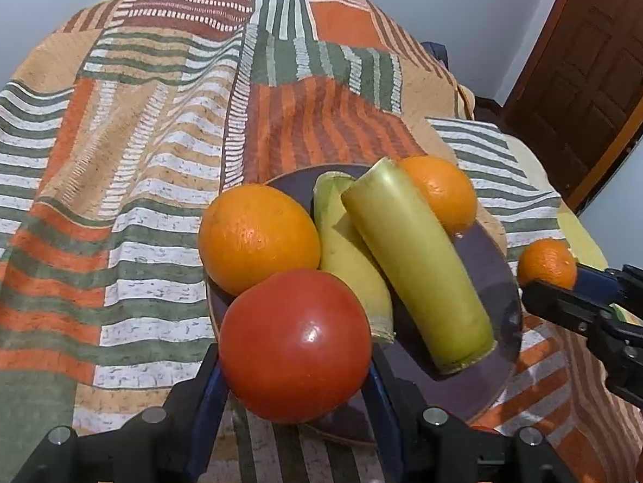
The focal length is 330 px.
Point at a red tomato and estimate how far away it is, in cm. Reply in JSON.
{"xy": [294, 349], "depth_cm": 8.7}
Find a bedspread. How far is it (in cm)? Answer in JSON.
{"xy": [38, 292], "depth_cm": 15.4}
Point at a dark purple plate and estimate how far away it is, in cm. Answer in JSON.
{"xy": [465, 393], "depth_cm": 15.4}
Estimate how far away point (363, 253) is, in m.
0.166
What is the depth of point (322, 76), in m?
0.306
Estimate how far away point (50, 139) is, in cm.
22.6
